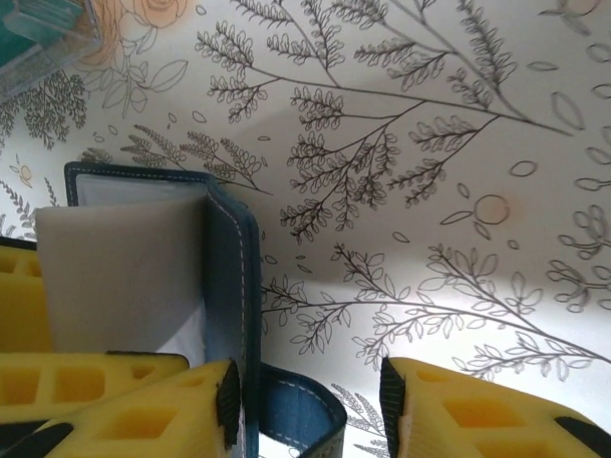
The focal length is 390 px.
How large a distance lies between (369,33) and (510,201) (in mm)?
64

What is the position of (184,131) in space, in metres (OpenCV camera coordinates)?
(-0.047, -0.038, 0.152)

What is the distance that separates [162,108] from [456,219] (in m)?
0.118

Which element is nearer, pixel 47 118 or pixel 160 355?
pixel 160 355

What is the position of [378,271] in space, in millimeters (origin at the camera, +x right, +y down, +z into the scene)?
(24, 14, 131)

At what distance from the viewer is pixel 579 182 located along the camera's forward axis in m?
0.102

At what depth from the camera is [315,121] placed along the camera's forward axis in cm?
12.9

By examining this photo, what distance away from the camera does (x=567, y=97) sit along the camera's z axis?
99 millimetres

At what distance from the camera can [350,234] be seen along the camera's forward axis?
132 mm

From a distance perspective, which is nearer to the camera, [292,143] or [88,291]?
[88,291]

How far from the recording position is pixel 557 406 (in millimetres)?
66

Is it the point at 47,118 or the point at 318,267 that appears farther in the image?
the point at 47,118

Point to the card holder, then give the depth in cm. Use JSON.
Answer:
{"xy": [228, 278], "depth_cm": 11.9}

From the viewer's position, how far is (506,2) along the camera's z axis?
0.326 ft

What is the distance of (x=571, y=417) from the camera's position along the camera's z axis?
0.063m

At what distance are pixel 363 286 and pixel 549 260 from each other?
56 mm

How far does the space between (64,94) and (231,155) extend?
0.308 feet

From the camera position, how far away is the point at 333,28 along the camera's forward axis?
0.392 feet
